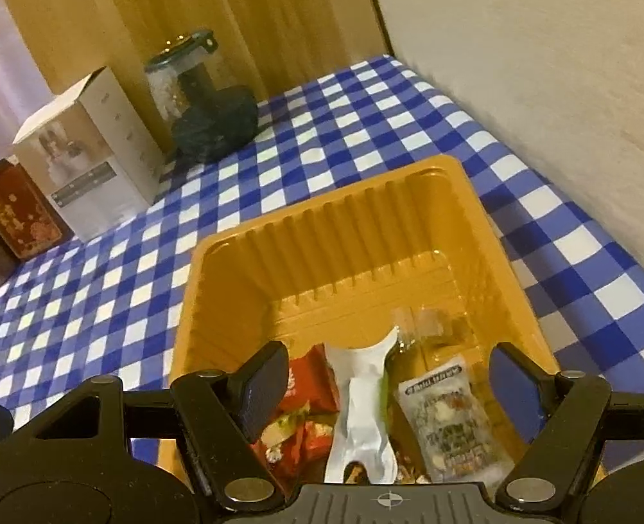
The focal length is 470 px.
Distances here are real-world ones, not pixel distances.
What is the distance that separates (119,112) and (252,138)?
0.20m

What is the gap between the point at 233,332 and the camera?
0.34 metres

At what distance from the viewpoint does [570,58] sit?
0.26 meters

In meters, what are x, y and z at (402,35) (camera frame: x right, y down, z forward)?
(0.105, -0.314, 0.610)

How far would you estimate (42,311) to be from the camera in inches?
22.01

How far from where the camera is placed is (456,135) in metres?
0.46

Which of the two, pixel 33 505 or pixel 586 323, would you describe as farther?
pixel 586 323

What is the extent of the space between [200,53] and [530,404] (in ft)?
1.88

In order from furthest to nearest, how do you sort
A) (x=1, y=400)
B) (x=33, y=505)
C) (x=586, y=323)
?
(x=1, y=400)
(x=586, y=323)
(x=33, y=505)

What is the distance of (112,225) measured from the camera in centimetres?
63.0

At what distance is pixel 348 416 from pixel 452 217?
15.2 cm

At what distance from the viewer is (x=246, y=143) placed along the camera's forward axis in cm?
63.5

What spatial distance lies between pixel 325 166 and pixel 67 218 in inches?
15.12

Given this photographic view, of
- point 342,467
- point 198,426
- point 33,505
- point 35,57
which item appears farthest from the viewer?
point 35,57

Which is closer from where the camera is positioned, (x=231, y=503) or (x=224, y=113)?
(x=231, y=503)

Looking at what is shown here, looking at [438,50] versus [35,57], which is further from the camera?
[35,57]

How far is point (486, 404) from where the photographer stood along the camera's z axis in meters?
0.26

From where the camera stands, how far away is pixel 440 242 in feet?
1.17

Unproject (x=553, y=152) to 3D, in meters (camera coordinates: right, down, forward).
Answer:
(0.185, -0.088, 0.348)

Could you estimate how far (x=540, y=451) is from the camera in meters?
0.06

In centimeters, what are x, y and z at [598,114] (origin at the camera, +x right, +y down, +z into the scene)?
(17.4, -9.4, 26.0)

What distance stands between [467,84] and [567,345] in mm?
314

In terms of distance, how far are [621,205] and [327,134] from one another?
0.37 metres
